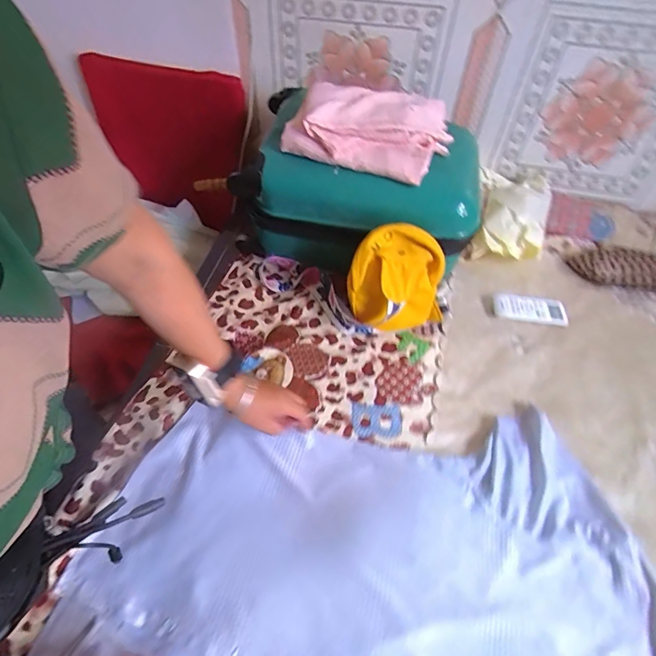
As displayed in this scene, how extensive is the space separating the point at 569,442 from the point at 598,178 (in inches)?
25.72

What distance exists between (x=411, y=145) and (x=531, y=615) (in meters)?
0.65

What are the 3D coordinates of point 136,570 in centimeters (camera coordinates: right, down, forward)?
(-22.7, 28.7, 48.5)

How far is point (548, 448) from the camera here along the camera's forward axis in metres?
0.60

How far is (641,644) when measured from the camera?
0.46 meters

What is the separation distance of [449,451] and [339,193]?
1.450ft

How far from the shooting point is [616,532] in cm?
53.2

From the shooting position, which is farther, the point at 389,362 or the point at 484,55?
the point at 484,55

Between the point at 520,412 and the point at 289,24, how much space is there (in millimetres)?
818

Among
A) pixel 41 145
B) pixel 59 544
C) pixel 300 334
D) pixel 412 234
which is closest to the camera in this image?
pixel 41 145

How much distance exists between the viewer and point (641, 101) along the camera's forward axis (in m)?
0.80

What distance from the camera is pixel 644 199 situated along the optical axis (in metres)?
0.94

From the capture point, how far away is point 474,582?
489 millimetres

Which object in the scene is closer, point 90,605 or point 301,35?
point 90,605

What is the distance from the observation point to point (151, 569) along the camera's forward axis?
1.595ft

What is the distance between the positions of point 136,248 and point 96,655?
434mm

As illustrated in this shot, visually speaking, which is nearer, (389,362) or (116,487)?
(116,487)

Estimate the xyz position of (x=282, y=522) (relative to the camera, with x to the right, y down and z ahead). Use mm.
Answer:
(-57, 245, 517)

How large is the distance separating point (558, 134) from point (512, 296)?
0.40 meters

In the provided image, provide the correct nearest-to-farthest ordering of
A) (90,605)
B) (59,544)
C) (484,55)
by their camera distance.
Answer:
1. (59,544)
2. (90,605)
3. (484,55)

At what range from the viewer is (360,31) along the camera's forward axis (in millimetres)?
789

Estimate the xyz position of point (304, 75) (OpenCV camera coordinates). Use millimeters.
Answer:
(-50, -527, 856)

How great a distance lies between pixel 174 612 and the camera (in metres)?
0.46
